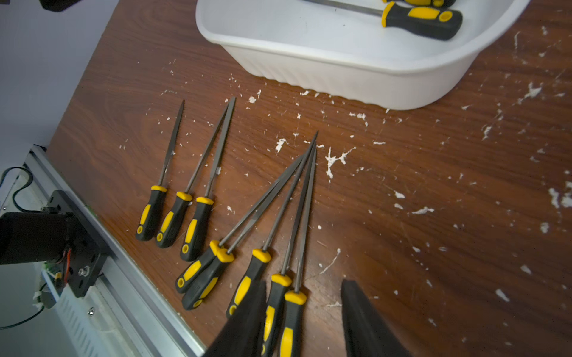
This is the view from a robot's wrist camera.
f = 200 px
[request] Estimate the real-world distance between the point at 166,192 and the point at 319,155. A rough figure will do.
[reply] 0.21 m
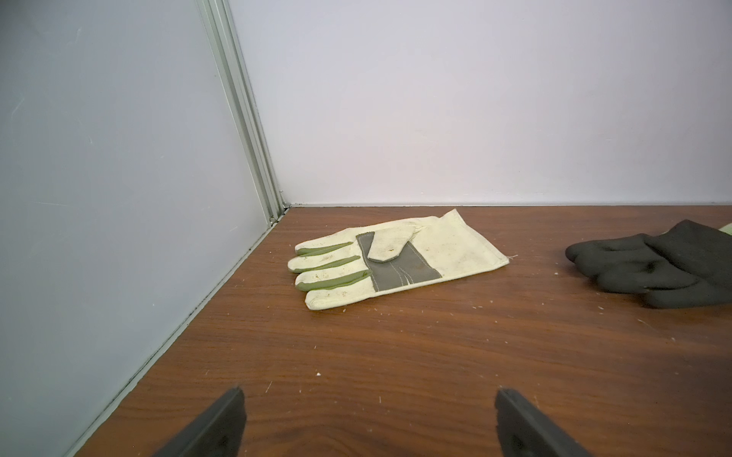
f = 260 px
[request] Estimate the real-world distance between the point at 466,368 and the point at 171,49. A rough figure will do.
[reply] 0.49 m
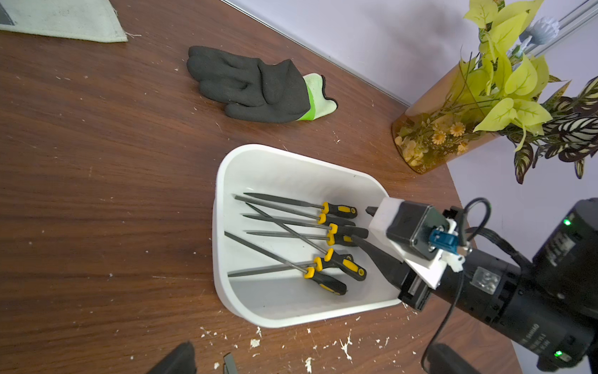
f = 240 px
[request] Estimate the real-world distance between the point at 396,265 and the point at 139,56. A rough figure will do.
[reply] 0.36 m
